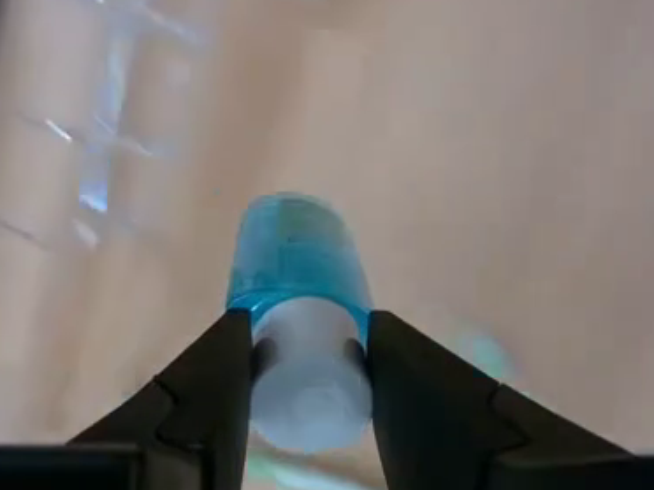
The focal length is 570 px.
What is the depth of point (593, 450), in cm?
5.8
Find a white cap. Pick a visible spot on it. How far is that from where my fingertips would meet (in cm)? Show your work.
Where the fingertips would meet: pixel (306, 335), depth ≈ 11.0 cm
White cap: pixel (312, 396), depth ≈ 9.9 cm
Ahead = object depth - fingertip depth = 9.9 - 11.0 = -1.1 cm
Right of the fingertips ≈ 0.0 cm
Down from the fingertips ≈ 0.9 cm
Distance = √(ahead² + right² + down²) = √((-1.1)² + 0.0² + 0.9²) = 1.4 cm
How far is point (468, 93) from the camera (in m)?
0.271
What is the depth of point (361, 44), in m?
0.293
